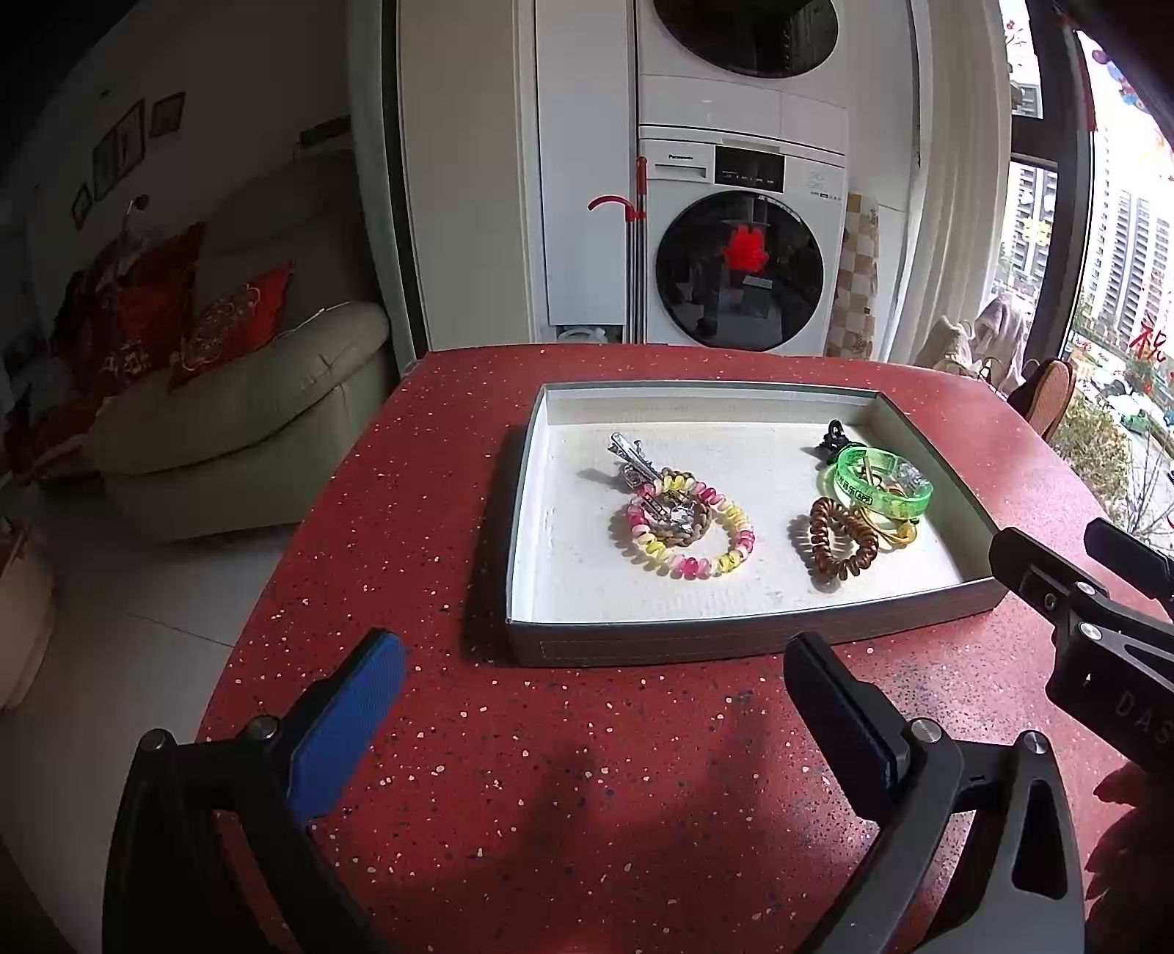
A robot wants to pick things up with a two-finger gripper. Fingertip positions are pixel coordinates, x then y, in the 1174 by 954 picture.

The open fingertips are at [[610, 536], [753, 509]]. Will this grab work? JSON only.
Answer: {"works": true}

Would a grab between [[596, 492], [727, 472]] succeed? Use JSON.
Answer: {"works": false, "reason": "slips"}

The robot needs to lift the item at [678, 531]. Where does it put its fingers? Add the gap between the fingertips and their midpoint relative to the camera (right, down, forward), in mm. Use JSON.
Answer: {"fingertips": [[627, 560], [732, 498]], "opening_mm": 84, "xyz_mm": [53, 14, 254]}

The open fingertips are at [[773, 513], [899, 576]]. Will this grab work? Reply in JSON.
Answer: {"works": true}

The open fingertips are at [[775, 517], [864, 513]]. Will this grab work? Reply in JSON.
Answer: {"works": false, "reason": "blocked"}

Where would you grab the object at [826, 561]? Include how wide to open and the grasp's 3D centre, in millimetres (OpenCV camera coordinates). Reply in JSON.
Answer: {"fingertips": [[784, 503], [892, 589]], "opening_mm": 87, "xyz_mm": [142, 24, 234]}

